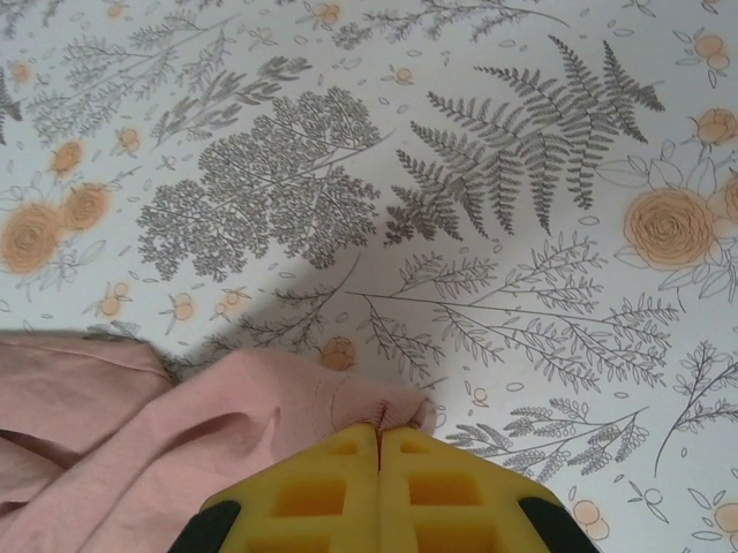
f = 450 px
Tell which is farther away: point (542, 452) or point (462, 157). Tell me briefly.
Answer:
Point (462, 157), it's more distant.
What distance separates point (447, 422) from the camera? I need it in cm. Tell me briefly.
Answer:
21.6 cm from the camera.
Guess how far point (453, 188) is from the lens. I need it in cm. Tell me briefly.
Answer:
Somewhere near 23.8 cm.
